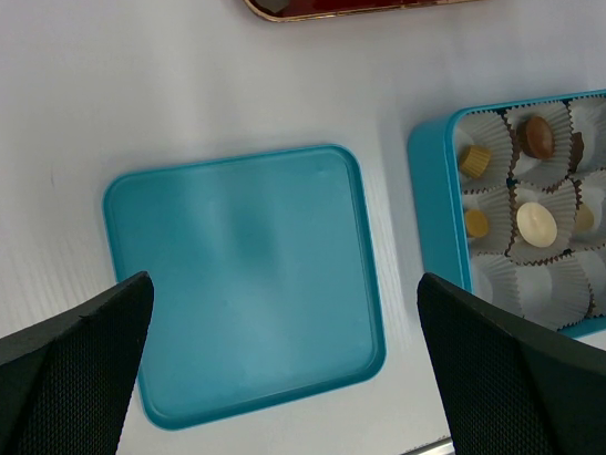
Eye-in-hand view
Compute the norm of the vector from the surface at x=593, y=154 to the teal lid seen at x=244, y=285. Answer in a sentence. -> A straight line from the surface at x=593, y=154 to the teal lid seen at x=244, y=285 would be 315 millimetres long.
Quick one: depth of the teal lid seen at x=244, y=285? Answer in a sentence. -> Seen from the camera, the teal lid seen at x=244, y=285 lies at a depth of 320 millimetres.
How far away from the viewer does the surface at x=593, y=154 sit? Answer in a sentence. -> The z-distance from the camera to the surface at x=593, y=154 is 374 millimetres.
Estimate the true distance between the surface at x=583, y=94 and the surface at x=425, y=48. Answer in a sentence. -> The segment joining the surface at x=583, y=94 and the surface at x=425, y=48 has a length of 121 millimetres.
